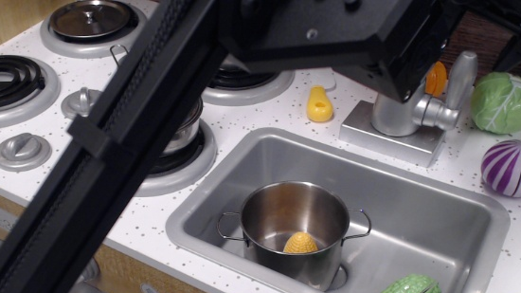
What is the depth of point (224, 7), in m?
0.177
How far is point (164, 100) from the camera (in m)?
0.183
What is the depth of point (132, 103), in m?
0.180
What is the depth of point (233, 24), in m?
0.181
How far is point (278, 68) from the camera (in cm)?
19.2
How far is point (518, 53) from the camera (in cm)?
46.7
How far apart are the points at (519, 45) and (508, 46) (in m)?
0.026
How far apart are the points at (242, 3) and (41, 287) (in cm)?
11.1
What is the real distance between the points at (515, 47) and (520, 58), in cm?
1.2
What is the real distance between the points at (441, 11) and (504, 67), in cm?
7.4
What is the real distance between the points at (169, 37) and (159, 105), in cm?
2.1
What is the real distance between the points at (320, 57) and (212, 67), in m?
0.036
